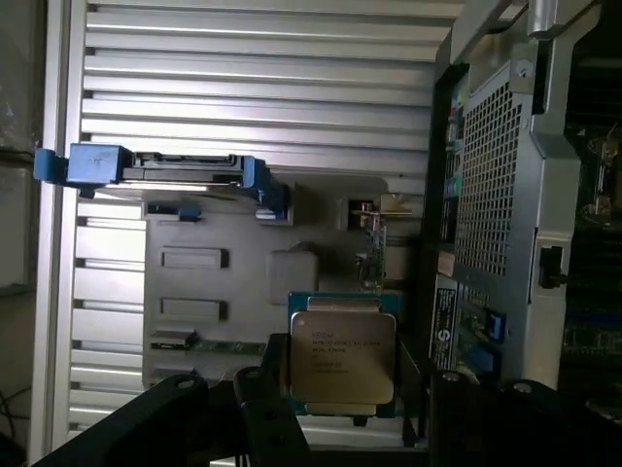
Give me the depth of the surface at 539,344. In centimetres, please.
approximately 17.7 cm
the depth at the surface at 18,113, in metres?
approximately 1.068 m
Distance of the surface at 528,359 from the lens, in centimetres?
approximately 17.7 cm
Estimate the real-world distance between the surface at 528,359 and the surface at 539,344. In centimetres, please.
approximately 0.9 cm
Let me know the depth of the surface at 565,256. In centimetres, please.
approximately 17.6 cm
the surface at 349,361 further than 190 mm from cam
no
